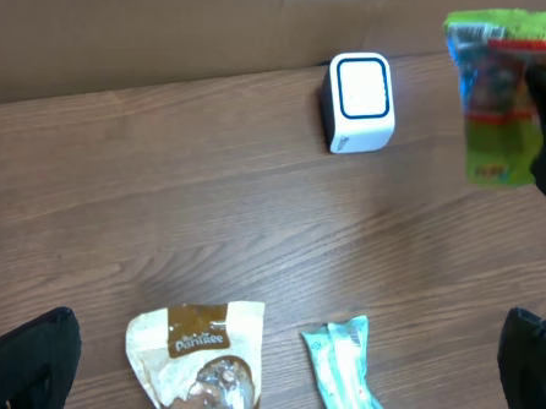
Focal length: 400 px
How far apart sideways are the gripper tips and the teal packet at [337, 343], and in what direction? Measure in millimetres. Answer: I need to move sideways to line up with the teal packet at [337, 343], and the move is 64 millimetres to the right.
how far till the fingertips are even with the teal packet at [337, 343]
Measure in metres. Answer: The fingertips would draw even with the teal packet at [337, 343] after a forward move of 0.283 metres.
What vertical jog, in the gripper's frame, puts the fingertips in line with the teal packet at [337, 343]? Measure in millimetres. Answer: The up/down move of the end effector in its own frame that lines it up with the teal packet at [337, 343] is 311 millimetres down.
